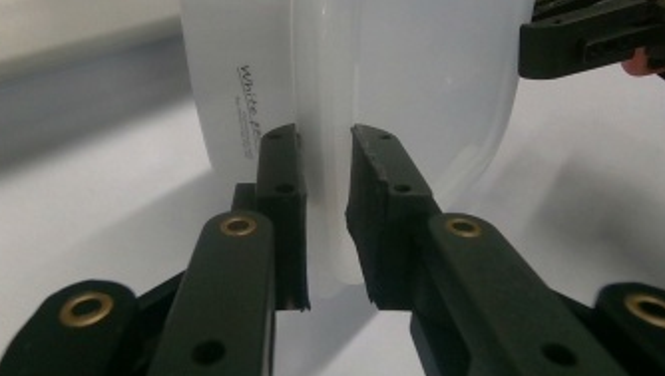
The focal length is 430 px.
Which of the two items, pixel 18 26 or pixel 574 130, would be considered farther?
pixel 574 130

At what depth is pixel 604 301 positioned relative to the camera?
0.213 feet

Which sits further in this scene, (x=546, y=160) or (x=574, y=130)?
(x=574, y=130)

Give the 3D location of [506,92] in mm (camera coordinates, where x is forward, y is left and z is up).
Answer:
(186, -72, 40)

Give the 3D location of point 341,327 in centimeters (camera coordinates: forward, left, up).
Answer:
(17.5, -0.3, -5.6)

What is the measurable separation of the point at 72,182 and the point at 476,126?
0.167m

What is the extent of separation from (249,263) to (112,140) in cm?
14.7

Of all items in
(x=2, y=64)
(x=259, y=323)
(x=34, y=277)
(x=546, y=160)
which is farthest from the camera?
(x=546, y=160)

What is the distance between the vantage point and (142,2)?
0.697 feet

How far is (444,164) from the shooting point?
18.5 cm

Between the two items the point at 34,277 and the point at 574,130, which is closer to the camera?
the point at 34,277

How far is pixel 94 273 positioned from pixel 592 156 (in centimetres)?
32.6

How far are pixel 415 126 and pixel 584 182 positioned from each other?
7.62 inches

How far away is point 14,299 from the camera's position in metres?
0.135

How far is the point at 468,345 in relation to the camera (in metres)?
0.060

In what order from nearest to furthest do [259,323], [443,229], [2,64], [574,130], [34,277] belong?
[259,323]
[443,229]
[34,277]
[2,64]
[574,130]

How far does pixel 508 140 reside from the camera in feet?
0.965

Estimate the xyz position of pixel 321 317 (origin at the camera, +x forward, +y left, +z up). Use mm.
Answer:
(174, 5, -52)

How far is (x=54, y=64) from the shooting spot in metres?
0.184

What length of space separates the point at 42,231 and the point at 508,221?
22.6 cm

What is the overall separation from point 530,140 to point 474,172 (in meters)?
0.126

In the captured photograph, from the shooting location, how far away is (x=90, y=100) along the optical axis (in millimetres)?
188

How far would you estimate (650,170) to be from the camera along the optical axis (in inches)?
13.59
